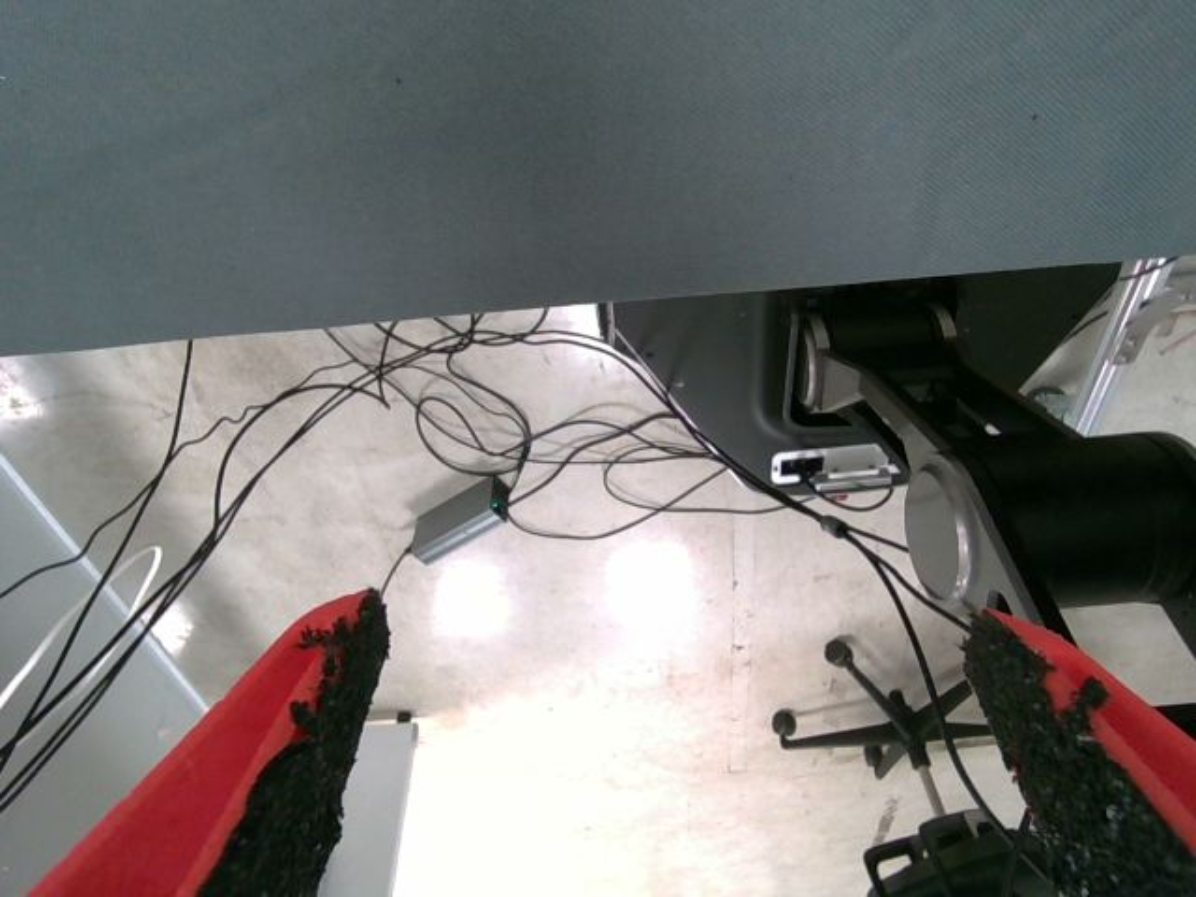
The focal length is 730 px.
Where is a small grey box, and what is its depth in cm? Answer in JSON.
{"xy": [458, 526], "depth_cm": 138.0}
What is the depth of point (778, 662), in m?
1.907
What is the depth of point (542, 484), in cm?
145.5
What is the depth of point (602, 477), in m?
1.448
